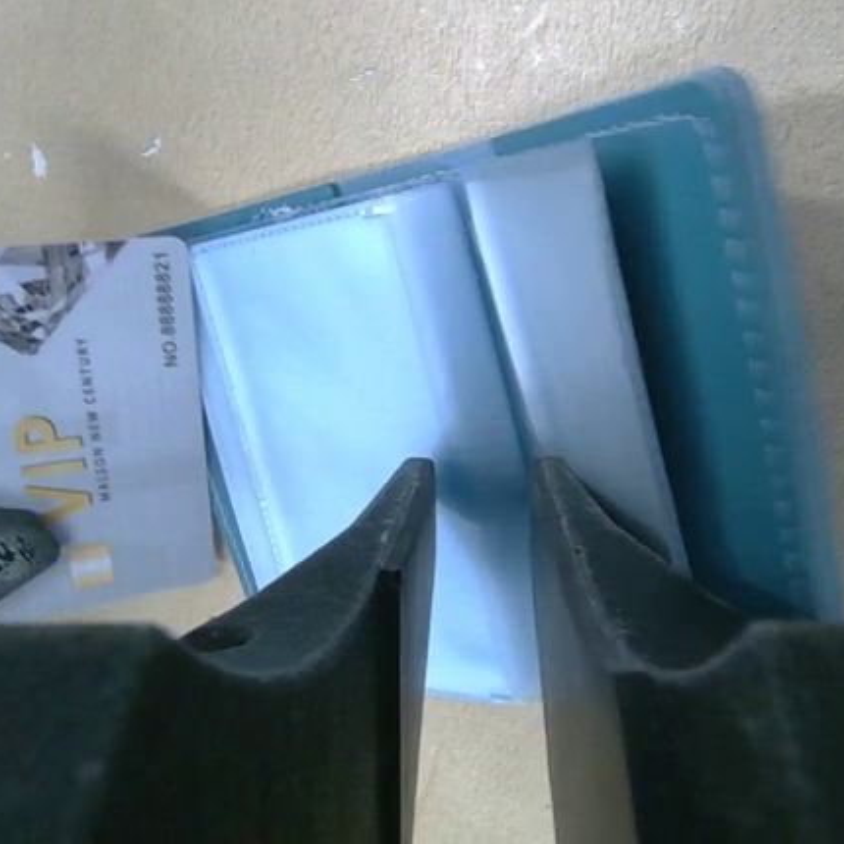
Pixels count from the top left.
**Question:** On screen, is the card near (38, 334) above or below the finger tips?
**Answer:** Above

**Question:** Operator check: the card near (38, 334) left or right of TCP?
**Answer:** Left

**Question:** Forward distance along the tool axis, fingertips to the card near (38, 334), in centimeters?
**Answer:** About 2.8 centimeters

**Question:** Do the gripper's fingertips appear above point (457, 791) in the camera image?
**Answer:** Yes

